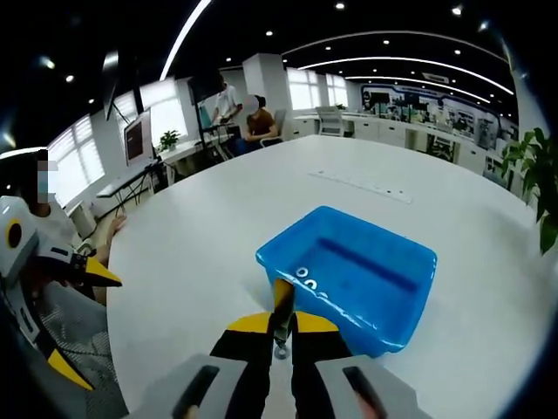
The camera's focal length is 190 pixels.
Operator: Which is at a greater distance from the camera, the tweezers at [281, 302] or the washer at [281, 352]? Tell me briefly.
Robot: The washer, by depth.
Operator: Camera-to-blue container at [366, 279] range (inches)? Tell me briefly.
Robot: About 7.7 inches.
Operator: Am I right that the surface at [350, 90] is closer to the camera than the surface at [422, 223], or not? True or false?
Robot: false
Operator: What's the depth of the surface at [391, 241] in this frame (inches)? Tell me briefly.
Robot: Maybe 7.2 inches.
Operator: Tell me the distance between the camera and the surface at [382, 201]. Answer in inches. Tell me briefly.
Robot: Looks like 13.3 inches.
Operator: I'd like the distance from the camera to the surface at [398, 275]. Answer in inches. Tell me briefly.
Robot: Estimated at 7.3 inches.
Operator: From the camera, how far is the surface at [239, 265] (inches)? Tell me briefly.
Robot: 9.8 inches.
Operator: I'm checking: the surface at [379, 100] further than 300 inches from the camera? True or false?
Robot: false
